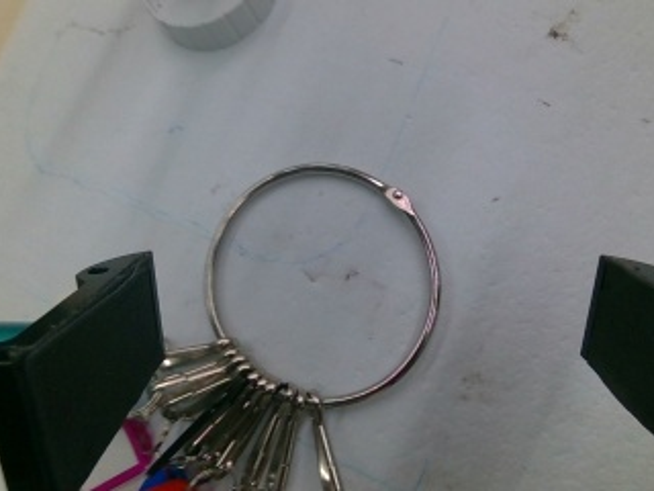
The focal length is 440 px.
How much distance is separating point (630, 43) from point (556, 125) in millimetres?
38

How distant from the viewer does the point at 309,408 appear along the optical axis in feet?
0.488

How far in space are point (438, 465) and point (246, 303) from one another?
8.4cm

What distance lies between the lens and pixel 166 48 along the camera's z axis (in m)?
0.196

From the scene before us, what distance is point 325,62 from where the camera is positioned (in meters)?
0.176

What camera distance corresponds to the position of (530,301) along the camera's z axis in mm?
141

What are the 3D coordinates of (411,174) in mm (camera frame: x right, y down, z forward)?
(30, -25, 159)

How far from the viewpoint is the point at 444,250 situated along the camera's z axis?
15.1 cm

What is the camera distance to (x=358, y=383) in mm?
148

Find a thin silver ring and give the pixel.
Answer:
(323, 297)

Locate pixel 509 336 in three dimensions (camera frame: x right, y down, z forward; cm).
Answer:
(5.8, 2.9, 14.0)

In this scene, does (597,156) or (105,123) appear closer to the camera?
(597,156)

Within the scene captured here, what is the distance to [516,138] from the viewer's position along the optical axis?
15.3cm

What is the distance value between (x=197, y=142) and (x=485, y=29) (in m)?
0.120

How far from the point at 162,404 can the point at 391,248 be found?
0.098 meters

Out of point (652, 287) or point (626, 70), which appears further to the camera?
point (626, 70)

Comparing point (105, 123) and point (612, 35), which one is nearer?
point (612, 35)

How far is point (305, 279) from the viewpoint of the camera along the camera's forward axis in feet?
0.526
